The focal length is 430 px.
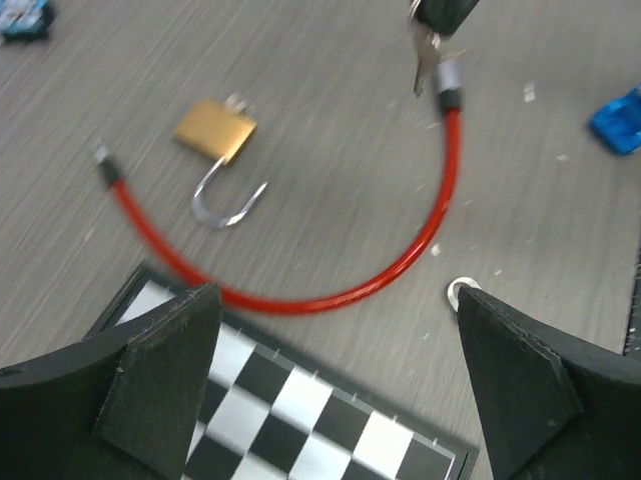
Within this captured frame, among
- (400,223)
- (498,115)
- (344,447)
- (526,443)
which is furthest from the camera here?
(498,115)

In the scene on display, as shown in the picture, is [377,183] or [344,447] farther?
[377,183]

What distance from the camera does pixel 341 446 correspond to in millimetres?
327

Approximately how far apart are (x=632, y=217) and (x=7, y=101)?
65.5cm

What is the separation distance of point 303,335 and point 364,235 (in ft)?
0.360

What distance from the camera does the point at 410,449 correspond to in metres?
0.327

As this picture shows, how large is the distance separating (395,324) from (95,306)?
26.1 centimetres

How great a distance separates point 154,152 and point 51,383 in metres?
0.408

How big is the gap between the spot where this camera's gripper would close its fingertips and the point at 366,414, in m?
0.222

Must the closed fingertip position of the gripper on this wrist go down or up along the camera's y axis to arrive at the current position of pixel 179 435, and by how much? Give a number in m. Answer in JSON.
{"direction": "down", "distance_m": 0.033}

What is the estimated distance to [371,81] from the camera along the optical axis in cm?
48.2

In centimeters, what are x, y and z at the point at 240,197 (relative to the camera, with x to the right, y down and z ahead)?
(-7.6, -4.1, 42.5)

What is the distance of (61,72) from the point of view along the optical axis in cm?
47.4

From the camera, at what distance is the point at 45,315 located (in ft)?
1.244

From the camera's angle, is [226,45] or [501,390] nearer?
[501,390]

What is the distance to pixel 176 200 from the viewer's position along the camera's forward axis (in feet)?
1.385

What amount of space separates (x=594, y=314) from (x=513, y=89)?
0.263m

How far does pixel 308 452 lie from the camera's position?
1.066 ft

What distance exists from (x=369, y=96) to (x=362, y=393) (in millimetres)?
310

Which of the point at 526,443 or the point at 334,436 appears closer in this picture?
the point at 526,443

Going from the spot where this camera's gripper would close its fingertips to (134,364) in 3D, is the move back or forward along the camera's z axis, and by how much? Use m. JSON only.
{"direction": "back", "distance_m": 0.058}

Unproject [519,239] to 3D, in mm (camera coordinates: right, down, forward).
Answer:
(196, -1, 415)

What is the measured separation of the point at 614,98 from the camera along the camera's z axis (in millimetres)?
483

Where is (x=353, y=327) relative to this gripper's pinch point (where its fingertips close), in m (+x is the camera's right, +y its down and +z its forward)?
(0.024, 0.058, 0.231)

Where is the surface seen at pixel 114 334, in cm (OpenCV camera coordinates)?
(-4.7, 2.2, 10.1)

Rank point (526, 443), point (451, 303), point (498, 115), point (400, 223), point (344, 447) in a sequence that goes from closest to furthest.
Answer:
1. point (526, 443)
2. point (344, 447)
3. point (451, 303)
4. point (400, 223)
5. point (498, 115)

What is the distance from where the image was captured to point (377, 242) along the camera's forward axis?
41.1 centimetres
